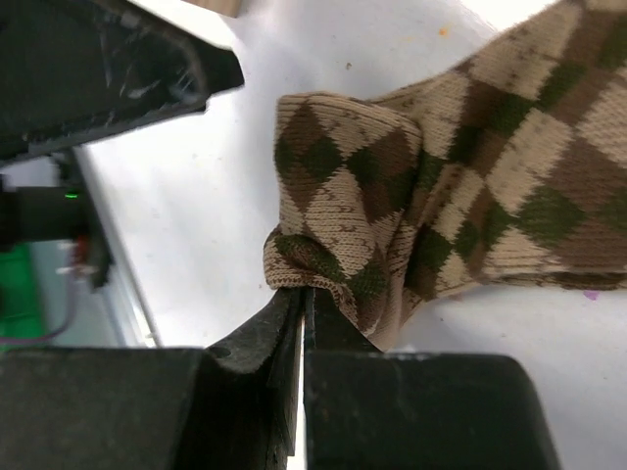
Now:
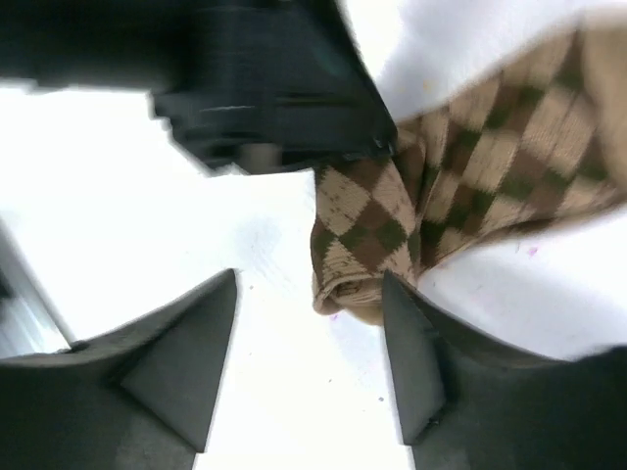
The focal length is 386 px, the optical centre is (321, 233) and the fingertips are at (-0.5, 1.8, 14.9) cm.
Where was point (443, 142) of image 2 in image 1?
[454, 123]
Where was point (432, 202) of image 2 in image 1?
[439, 206]
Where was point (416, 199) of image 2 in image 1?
[402, 203]
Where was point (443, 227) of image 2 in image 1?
[449, 248]
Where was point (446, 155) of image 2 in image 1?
[458, 143]
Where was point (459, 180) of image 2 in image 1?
[484, 180]
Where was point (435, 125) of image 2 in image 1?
[442, 97]
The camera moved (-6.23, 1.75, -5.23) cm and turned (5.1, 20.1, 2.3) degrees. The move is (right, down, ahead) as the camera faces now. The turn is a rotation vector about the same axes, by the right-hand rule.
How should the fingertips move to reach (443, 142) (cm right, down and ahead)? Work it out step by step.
Match in image 1: (454, 123)
Lens distortion: small
With the camera's turn undone = (454, 123) rotated by (-5.1, -20.1, -2.3) degrees = (309, 162)
Parallax in x = 309 - 443 = -134 px
Pixels from centre = 309 - 321 = -12 px
Depth = (focal length * move right - pixels from centre * move ahead) / parallax = (386 * (-6.23) - (-12) * (-5.23)) / (-134) = (-2404.78 - 62.76) / (-134) = -2467.54 / (-134) = 18.4 cm
Right of the camera = (x - centre x) * depth / focal length = (443 - 321) * 18.4 / 386 = 5.8 cm
Down from the camera = (y - centre y) * depth / focal length = (142 - 233) * 18.4 / 386 = -4.3 cm
From the fingertips = (right, down, depth) - fingertips = (5.8, -4.3, 18.4) - (-0.5, 1.8, 14.9) = (6.3, -6.1, 3.5) cm
Is that point where the fingertips would close? no
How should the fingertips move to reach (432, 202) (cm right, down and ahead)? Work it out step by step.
Match in image 1: (439, 206)
Lens distortion: small
With the camera's turn undone = (439, 206) rotated by (-5.1, -20.1, -2.3) degrees = (299, 239)
Parallax in x = 299 - 432 = -133 px
Pixels from centre = 299 - 321 = -22 px
Depth = (focal length * move right - pixels from centre * move ahead) / parallax = (386 * (-6.23) - (-22) * (-5.23)) / (-133) = (-2404.78 - 115.06) / (-133) = -2519.84 / (-133) = 18.9 cm
Right of the camera = (x - centre x) * depth / focal length = (432 - 321) * 18.9 / 386 = 5.4 cm
Down from the camera = (y - centre y) * depth / focal length = (202 - 233) * 18.9 / 386 = -1.5 cm
From the fingertips = (right, down, depth) - fingertips = (5.4, -1.5, 18.9) - (-0.5, 1.8, 14.9) = (5.9, -3.3, 4.0) cm
Is that point where the fingertips would close? no
